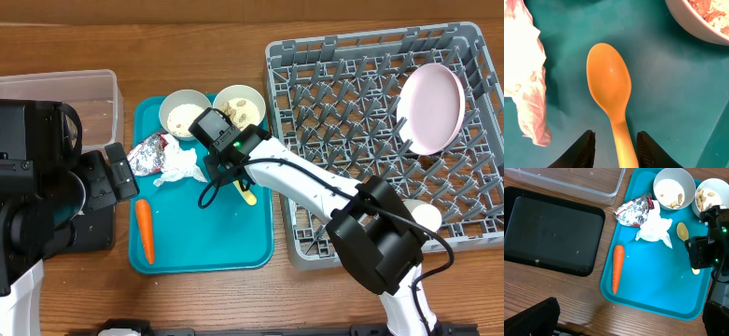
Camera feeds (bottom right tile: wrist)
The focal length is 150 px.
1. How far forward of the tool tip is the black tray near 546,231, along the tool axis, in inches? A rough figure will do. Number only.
13
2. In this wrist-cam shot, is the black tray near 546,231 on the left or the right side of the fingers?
left
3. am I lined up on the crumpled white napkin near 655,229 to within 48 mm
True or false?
false
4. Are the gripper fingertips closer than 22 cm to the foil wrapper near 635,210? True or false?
false
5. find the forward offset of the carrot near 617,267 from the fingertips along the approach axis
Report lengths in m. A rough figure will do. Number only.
0.28
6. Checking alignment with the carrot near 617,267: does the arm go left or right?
left
